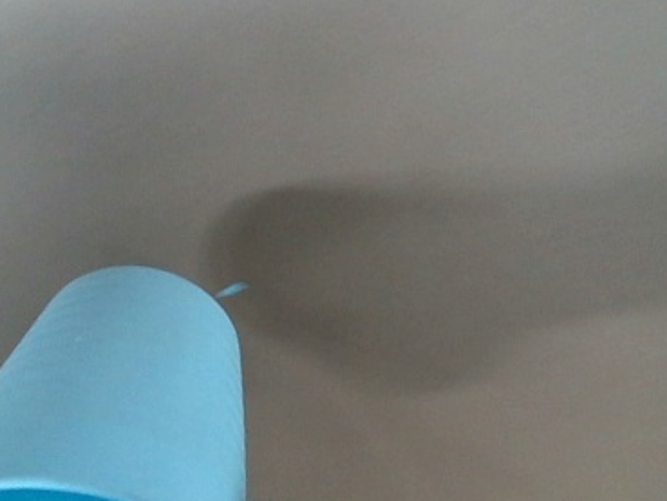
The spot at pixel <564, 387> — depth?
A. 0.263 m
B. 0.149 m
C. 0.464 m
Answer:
A
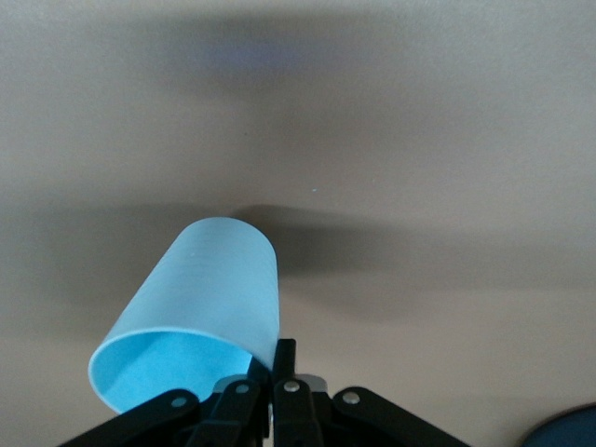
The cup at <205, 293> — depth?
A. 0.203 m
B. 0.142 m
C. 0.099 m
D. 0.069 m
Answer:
B
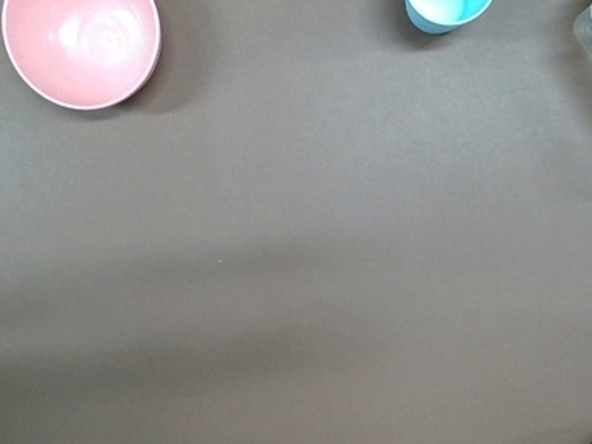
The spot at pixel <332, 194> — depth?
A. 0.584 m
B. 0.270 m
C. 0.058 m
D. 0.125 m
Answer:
A
